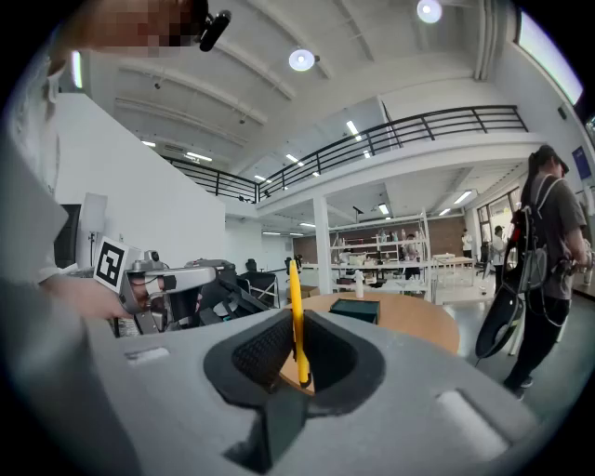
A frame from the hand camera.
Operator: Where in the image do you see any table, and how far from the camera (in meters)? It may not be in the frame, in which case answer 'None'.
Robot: (414, 320), 0.5 m
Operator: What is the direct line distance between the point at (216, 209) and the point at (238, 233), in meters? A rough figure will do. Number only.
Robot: 3.0
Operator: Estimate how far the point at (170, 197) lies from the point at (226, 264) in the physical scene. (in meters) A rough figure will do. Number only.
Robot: 1.2
